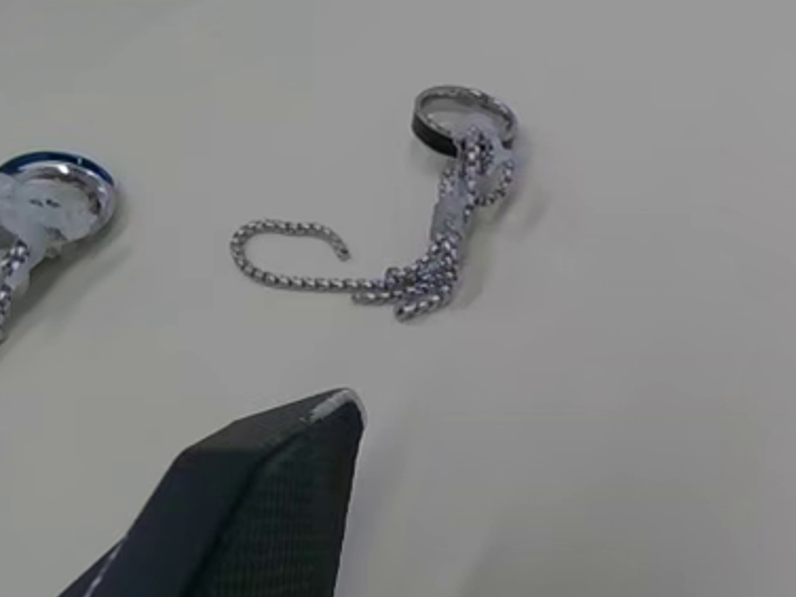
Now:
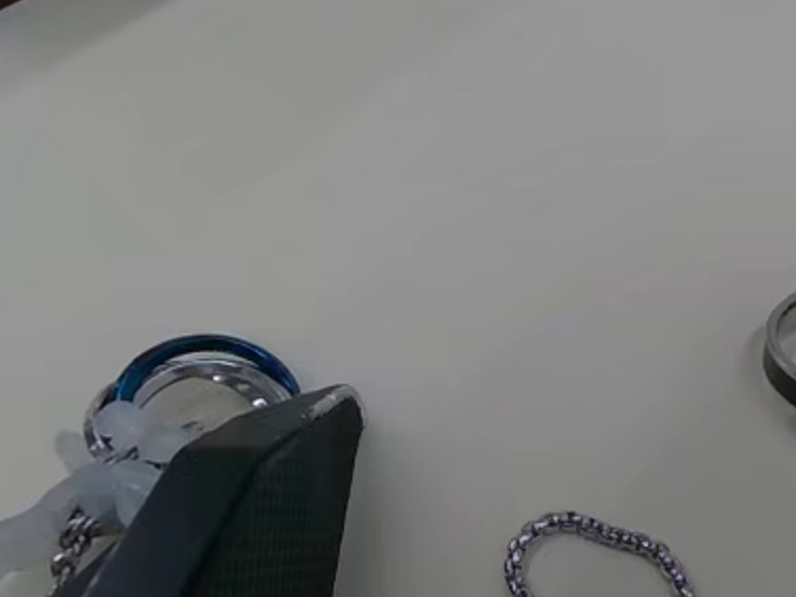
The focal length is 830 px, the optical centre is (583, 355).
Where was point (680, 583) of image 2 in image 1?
[336, 241]
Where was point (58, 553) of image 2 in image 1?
out of view
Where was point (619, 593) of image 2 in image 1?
[300, 254]
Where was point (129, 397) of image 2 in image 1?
[3, 185]
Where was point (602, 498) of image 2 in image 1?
[295, 215]
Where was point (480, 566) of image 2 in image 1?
[221, 252]
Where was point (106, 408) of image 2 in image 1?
out of view
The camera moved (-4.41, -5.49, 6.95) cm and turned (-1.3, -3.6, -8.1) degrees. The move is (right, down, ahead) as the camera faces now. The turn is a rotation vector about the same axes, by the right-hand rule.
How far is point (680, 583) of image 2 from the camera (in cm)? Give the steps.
Same point in image 1: (336, 241)
Lens distortion: small
Corrected for the turn = (336, 241) rotated by (1.3, 3.6, 8.1) degrees = (410, 194)
Disparity in y = 194 − 583 = -389 px
Pixels from centre = 194 − 355 = -161 px
Depth = (focal length × move down − pixels from centre × move ahead) ÷ disparity = (830 × (-5.49) − (-161) × 6.95) ÷ (-389) = (-4556.7 − (-1118.95)) ÷ (-389) = -3437.75 ÷ (-389) = 8.8 cm
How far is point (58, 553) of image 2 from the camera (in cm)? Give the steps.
Same point in image 1: out of view, so can't triangulate
Depth ≈ 7.8 cm
